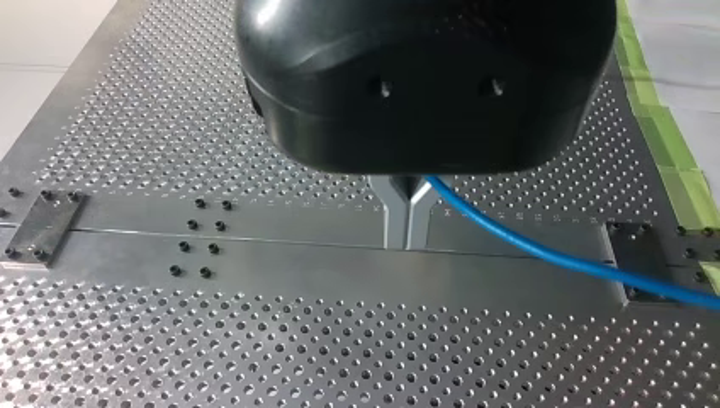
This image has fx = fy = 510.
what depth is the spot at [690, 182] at From the viewpoint of this photo, the spot at [690, 182] is 61.0 cm away.
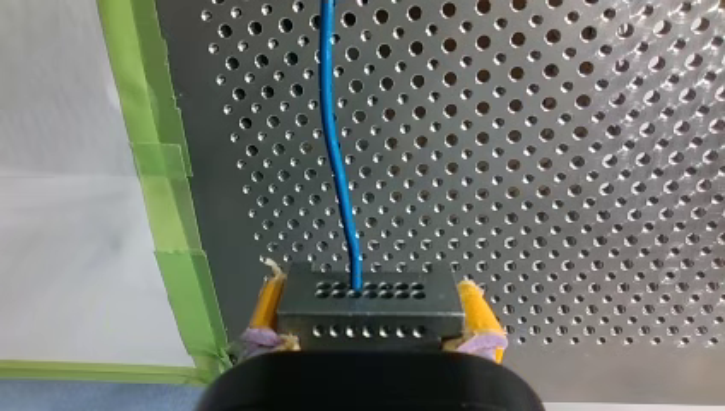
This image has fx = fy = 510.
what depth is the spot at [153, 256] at From the viewpoint of this photo, the spot at [153, 256] is 42.7 cm away.
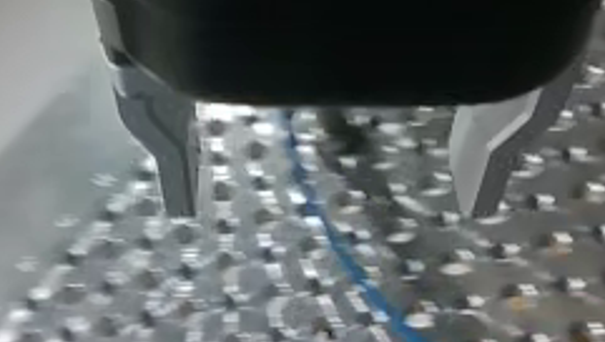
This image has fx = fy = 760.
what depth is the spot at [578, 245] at From the viewpoint of this photo, the spot at [578, 245] is 22.6 cm away.
